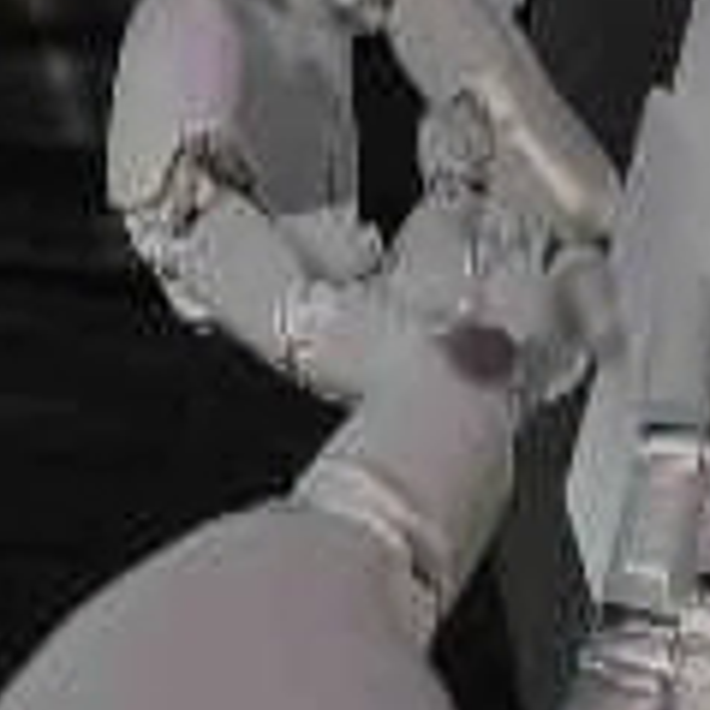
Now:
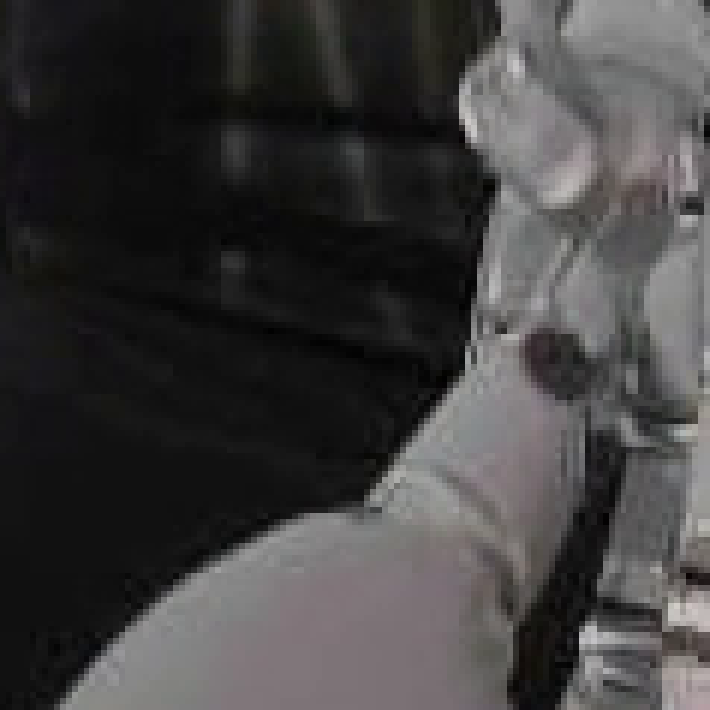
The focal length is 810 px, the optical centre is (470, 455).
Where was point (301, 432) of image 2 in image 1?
[18, 375]
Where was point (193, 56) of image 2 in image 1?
out of view
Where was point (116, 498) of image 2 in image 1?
out of view
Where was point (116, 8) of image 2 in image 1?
out of view
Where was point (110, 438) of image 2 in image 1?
out of view
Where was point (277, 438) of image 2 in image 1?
out of view
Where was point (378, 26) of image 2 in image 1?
out of view
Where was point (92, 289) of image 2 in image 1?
out of view
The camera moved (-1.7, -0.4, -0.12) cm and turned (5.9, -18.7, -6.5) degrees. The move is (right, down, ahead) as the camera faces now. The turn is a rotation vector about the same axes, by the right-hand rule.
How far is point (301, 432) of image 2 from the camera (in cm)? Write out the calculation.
Match in image 1: (18, 375)
Lens distortion: too large to triangulate
Estimated depth: about 142.9 cm
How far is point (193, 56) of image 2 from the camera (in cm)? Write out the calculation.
Match in image 1: out of view, so can't triangulate
Estimated depth: about 144.5 cm
